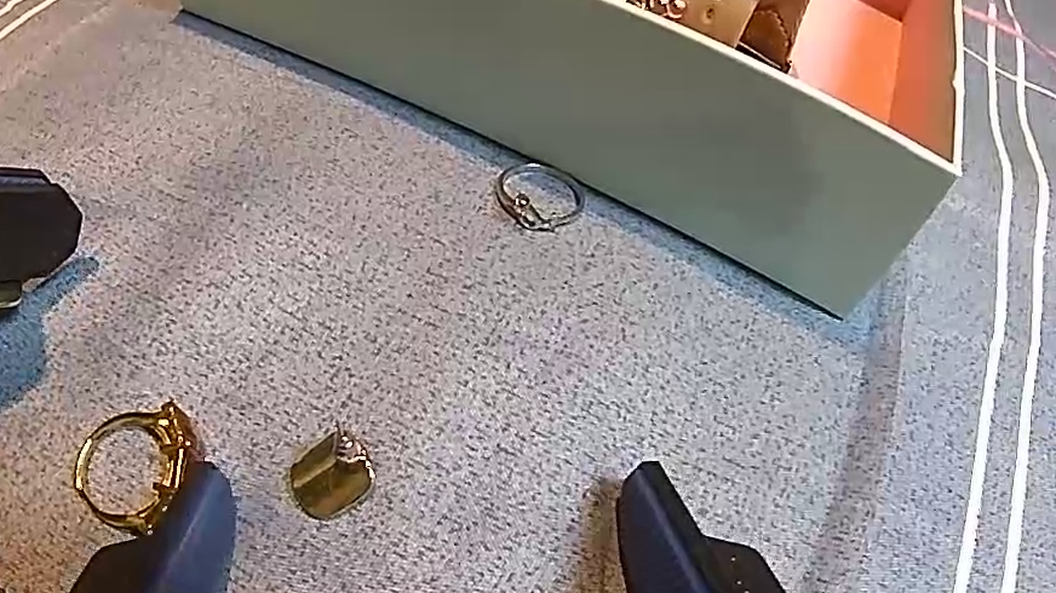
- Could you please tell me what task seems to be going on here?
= Sorting or putting away jewellery
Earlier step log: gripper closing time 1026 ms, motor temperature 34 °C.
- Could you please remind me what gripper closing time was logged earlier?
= 1026 ms
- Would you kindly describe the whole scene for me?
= A pale green box with an orange-pink interior sits on a grey fabric surface with white lines along the right side. A thin silver-coloured ring lies beside the box, and a gold-coloured ring and a small curved gold-coloured piece lie nearer the camera. Dark gripper fingers reach in from the bottom edge, and another dark object is partly visible on the left.
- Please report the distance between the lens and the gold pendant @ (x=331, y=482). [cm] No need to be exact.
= 12
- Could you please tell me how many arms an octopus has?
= Eight
